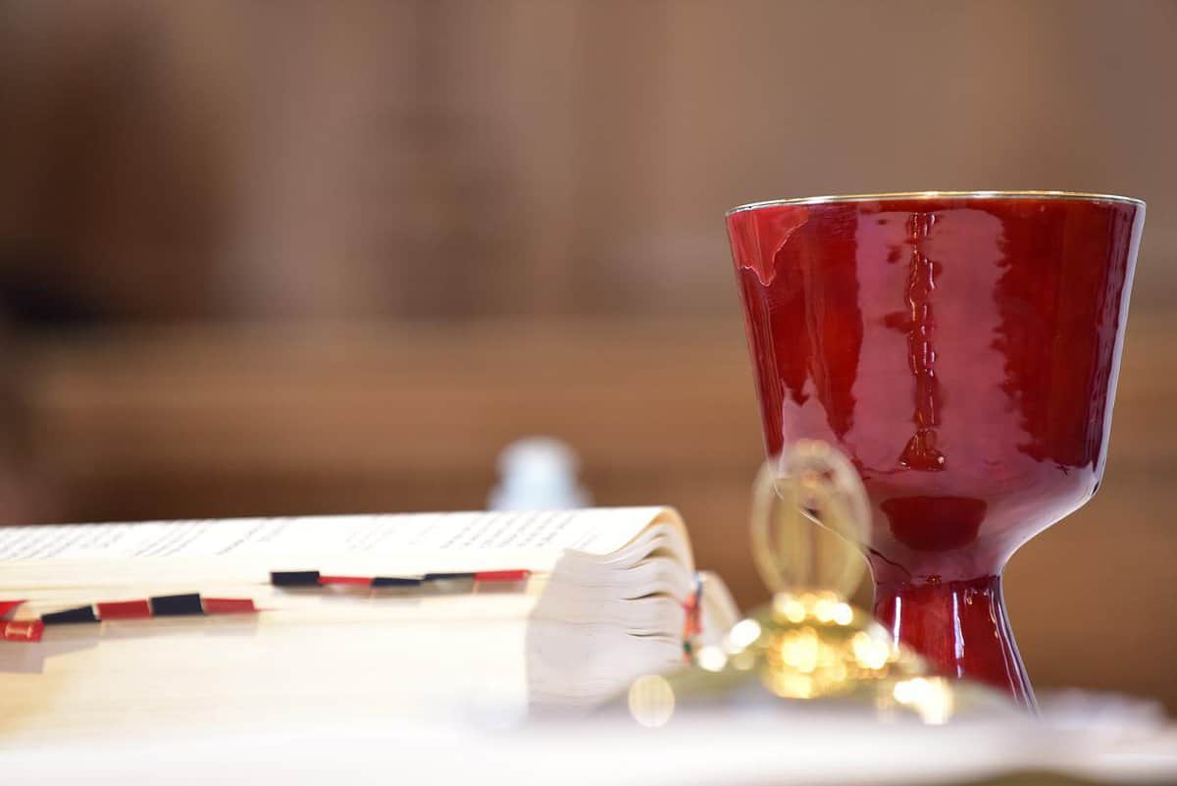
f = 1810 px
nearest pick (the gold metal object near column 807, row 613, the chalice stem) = The gold metal object
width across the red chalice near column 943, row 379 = 3.9 in
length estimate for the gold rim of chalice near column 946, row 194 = 4.3 in
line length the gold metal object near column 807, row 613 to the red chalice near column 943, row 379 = 4.8 in
